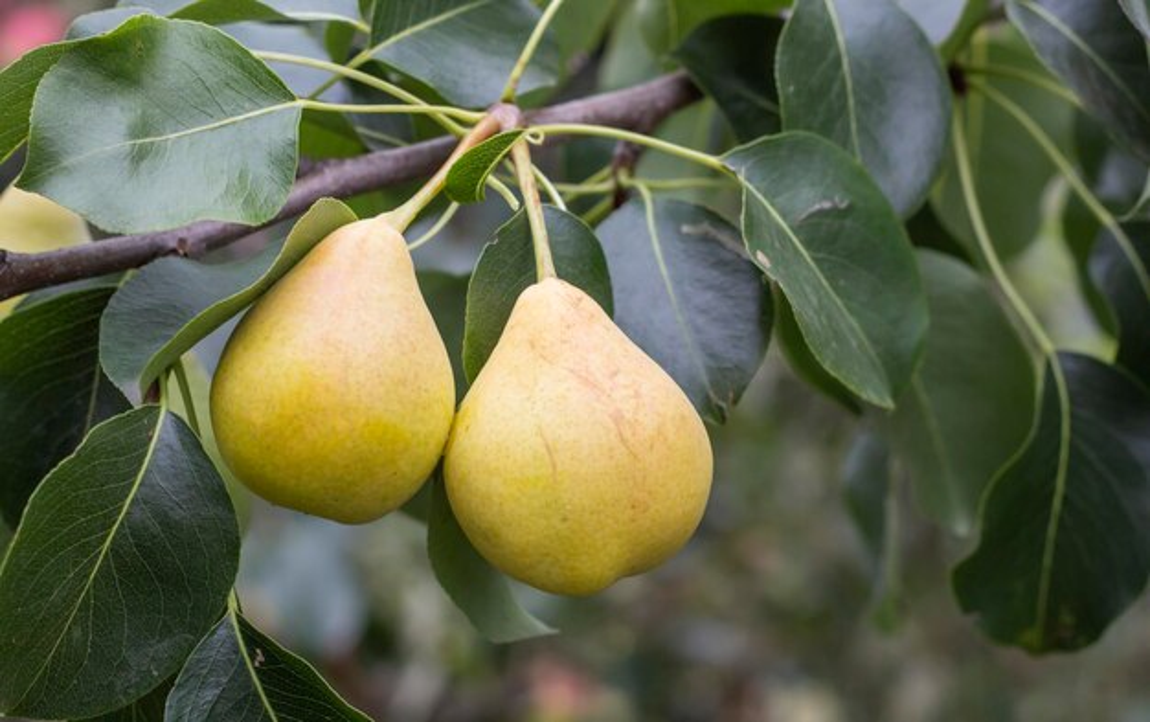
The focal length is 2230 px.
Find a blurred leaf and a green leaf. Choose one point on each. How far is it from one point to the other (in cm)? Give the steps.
Blurred leaf: at (961, 395), depth ≈ 76.8 cm
Green leaf: at (162, 129), depth ≈ 57.6 cm
Gap in the image plane ≈ 25.0 cm
Depth gap = 76.8 - 57.6 = 19.2 cm
Distance = √(gap in the image plane² + depth gap²) = √(25.0² + 19.2²) = 31.5 cm
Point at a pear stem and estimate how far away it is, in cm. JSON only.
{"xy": [533, 210], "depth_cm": 59.5}
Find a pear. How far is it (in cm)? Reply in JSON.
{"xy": [574, 449], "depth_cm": 54.4}
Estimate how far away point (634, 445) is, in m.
0.55
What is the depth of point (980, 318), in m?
0.76
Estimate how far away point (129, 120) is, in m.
0.57
